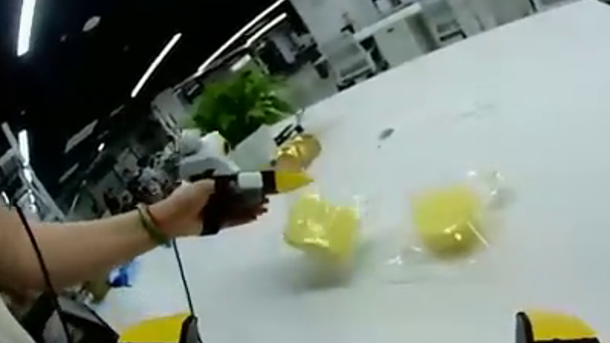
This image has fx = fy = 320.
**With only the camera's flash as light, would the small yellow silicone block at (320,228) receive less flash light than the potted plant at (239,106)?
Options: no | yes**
no

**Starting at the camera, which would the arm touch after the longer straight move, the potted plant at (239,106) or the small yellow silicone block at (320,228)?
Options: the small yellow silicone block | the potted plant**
the potted plant

